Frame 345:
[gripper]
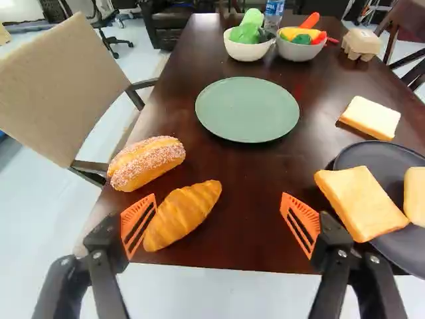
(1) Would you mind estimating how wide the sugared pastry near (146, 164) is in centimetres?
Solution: 6.9
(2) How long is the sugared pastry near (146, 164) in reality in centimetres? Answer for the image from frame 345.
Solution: 13.1
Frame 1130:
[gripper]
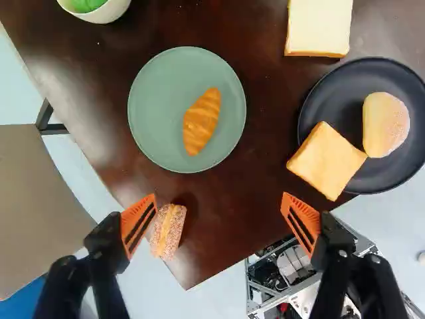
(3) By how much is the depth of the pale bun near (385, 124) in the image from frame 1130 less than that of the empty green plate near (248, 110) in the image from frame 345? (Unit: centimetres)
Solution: 14.2
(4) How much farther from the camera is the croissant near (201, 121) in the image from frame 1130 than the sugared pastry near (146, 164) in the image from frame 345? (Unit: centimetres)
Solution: 4.4
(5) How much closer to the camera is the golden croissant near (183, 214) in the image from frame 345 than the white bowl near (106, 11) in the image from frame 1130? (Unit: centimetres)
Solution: 7.0
